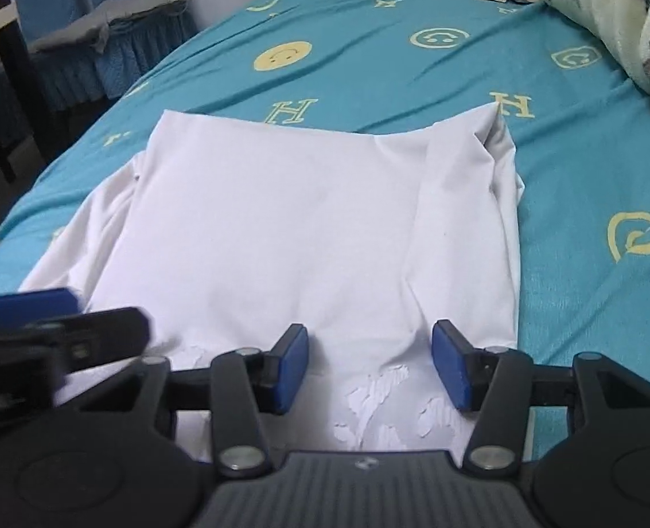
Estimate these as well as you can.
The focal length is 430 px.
How much distance separates the camera from point (226, 78)?
=> approx. 447 millimetres
In this image, which is closer: point (327, 77) or point (393, 32)?
=> point (327, 77)
Work out how far point (182, 239) is from the camera's viewpoint.
=> approx. 196 millimetres
Between point (119, 89) and point (177, 19), which is nearer the lens?
=> point (119, 89)
Point (524, 160) — depth?
=> approx. 275 millimetres
